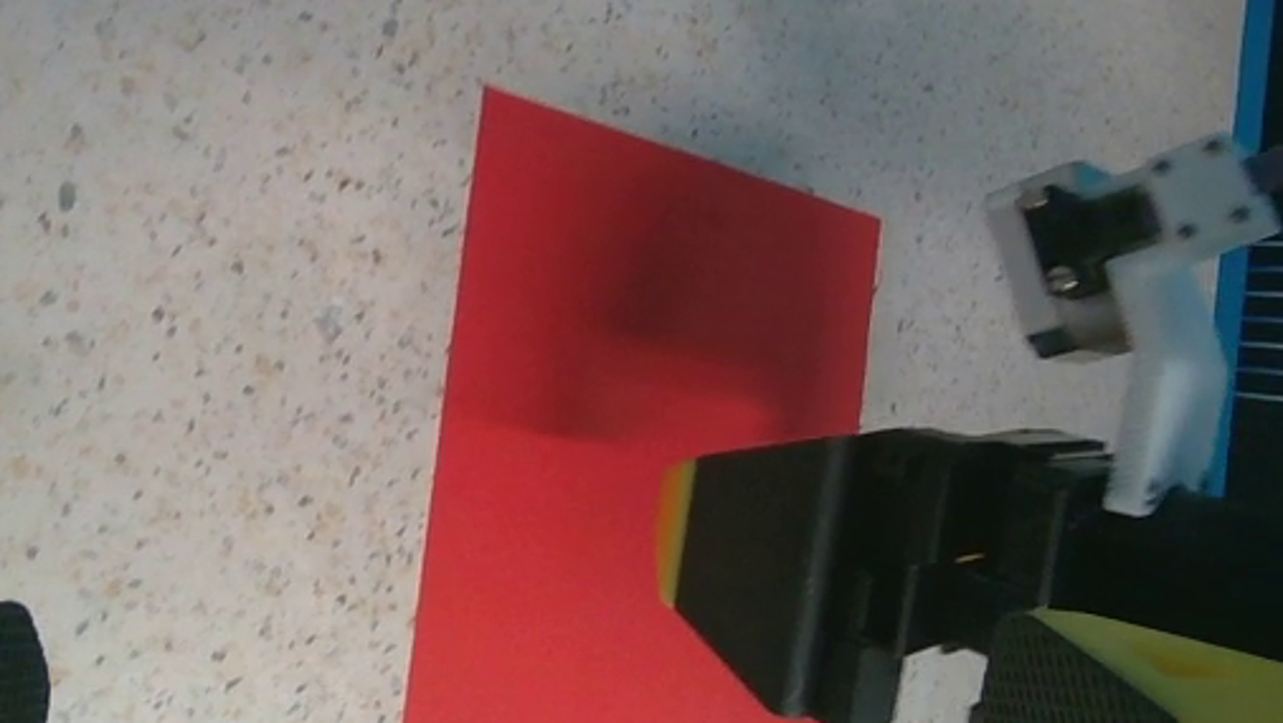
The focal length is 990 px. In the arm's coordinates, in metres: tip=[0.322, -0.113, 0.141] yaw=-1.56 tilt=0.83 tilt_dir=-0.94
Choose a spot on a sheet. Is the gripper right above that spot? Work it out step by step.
Sheet: pixel (599, 447)
Where the gripper would land: (73, 455)
Gap right in the image ≈ 0.146 m
Gap up in the image ≈ -0.016 m
Image right, in the arm's axes = (cos(yaw), sin(yaw)) = (cos(-1.56), sin(-1.56)) = (0.011, -1.000)
Image up, in the arm's axes = (-sin(yaw), cos(yaw)) = (1.000, 0.011)
Move = gap right · image right + gap up · image up = 0.146 · (0.011, -1.000) + (-0.016) · (1.000, 0.011) = (-0.014, -0.146) m
New position = tip + move = (0.322, -0.113) + (-0.014, -0.146) = (0.308, -0.259) m
Distance to move = √((-0.014)² + (-0.146)²) = 0.147 m
Lined up (within 0.02 m)? 0.147 ≥ 0.02, so no
